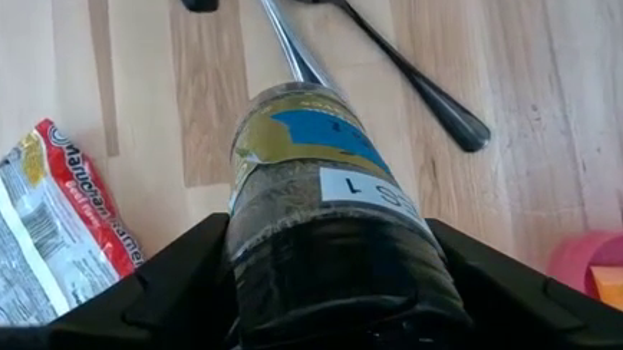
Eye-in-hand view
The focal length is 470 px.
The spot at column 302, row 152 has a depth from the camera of 9.5 centimetres.
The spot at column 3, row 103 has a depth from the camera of 30.8 centimetres.
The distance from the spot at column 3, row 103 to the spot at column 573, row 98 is 35.2 centimetres.
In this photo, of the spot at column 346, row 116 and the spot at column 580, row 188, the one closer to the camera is the spot at column 346, row 116.
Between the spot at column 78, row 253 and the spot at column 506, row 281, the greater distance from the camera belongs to the spot at column 78, row 253.
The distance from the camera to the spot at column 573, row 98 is 24.0 centimetres.
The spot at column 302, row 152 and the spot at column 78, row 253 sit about 21.1 centimetres from each other.
